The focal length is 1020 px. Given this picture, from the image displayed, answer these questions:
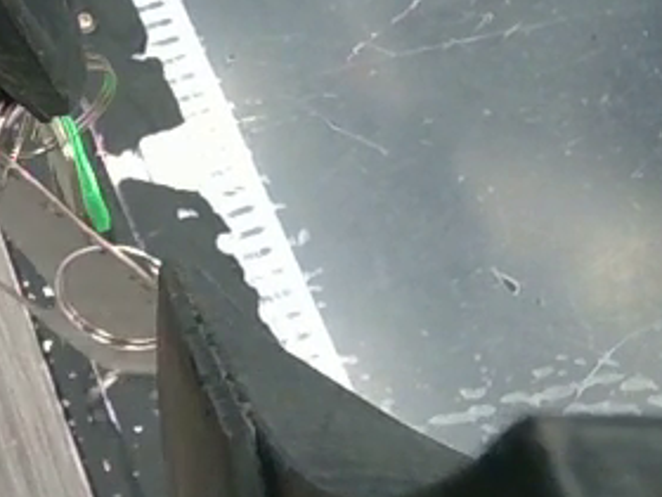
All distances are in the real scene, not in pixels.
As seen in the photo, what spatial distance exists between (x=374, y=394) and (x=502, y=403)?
5.9cm

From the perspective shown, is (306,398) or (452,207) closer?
(306,398)

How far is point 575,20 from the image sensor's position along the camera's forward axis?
0.585 meters

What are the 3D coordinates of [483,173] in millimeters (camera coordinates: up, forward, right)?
(38, 544, 73)

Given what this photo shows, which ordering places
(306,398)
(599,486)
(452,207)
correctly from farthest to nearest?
(452,207)
(306,398)
(599,486)

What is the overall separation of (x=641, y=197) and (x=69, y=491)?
31.8 centimetres

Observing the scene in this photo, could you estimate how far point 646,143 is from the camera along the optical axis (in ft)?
1.882

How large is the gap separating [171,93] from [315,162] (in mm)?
80

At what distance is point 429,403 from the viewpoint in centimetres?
50.2

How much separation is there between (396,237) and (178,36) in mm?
148

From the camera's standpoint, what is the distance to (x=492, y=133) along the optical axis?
1.812 ft

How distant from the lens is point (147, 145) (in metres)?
0.499

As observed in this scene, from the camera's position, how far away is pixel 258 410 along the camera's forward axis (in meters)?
0.090

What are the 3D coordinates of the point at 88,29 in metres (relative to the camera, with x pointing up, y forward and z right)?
(0.111, 0.506, -0.122)

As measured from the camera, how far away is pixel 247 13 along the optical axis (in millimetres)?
536

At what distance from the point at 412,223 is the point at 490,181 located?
0.048m

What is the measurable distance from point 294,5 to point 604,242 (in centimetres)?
19.3

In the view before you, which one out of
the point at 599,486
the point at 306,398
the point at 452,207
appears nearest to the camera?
the point at 599,486

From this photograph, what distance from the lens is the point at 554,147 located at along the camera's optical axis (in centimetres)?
55.9

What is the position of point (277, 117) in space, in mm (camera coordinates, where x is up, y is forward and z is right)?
(66, 523, -27)

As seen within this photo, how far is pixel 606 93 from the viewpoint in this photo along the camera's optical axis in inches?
22.71

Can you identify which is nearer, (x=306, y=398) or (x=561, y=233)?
(x=306, y=398)

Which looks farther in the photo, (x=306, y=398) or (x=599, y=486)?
(x=306, y=398)
